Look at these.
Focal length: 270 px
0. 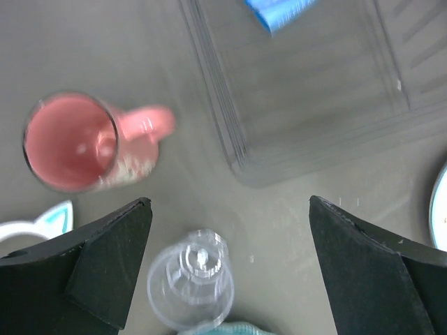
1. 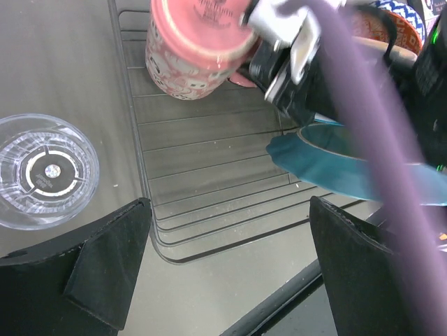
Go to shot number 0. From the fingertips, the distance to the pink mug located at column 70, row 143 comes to 20.0 cm.
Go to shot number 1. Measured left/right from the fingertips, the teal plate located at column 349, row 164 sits 11.1 cm to the right.
